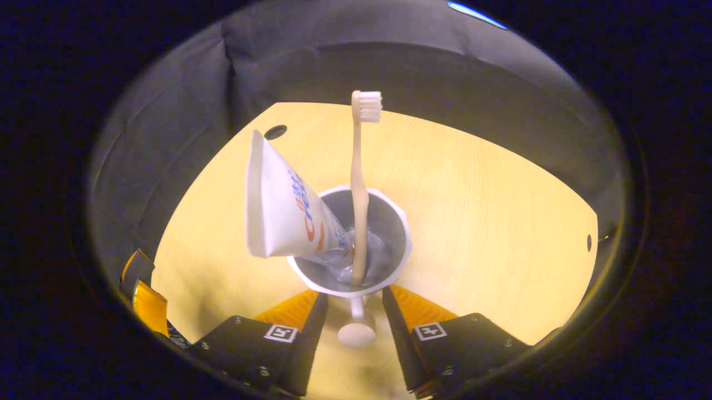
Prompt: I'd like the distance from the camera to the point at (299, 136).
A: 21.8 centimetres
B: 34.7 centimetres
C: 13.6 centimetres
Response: B

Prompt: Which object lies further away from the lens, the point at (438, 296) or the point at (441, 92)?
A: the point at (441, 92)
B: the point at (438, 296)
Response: A

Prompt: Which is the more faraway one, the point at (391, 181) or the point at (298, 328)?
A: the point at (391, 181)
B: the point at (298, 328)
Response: A

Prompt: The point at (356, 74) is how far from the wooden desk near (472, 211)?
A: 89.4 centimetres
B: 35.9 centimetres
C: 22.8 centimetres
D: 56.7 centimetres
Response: B

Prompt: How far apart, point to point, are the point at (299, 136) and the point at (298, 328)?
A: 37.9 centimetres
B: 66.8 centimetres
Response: A

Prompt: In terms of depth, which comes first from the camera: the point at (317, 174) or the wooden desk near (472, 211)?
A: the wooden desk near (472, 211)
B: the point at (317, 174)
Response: A

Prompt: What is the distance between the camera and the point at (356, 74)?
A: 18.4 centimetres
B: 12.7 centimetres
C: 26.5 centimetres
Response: C

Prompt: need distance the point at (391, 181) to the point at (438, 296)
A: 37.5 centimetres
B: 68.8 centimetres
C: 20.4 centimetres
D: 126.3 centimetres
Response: C

